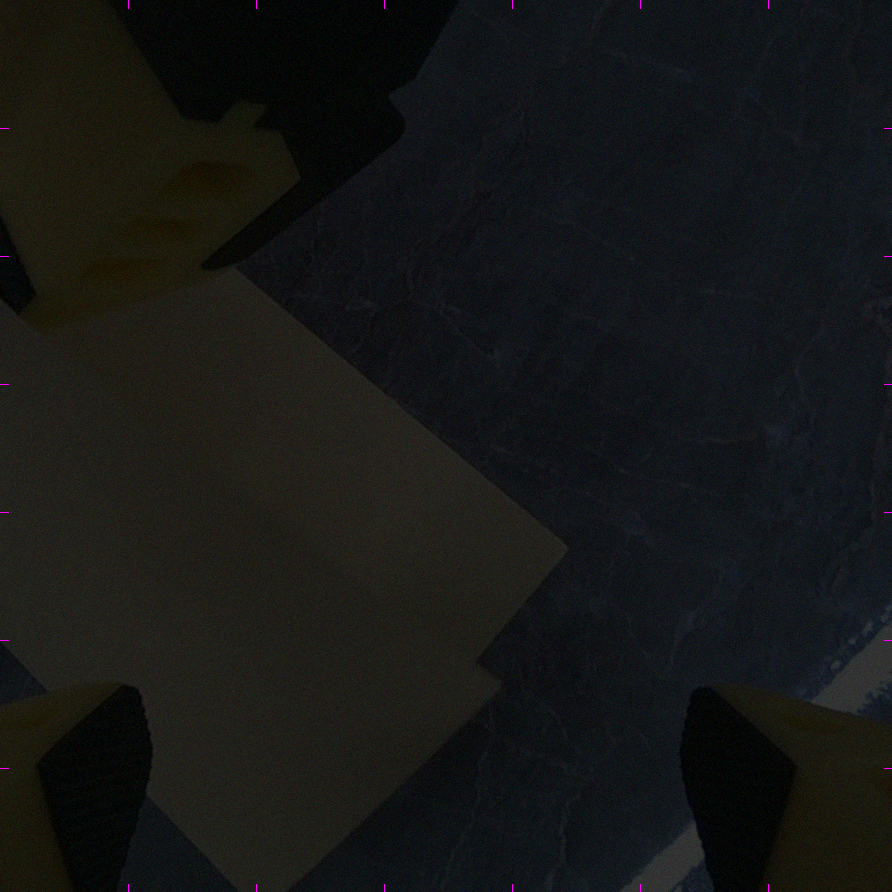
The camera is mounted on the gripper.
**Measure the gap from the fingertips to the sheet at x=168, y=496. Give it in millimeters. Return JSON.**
{"value_mm": 87}

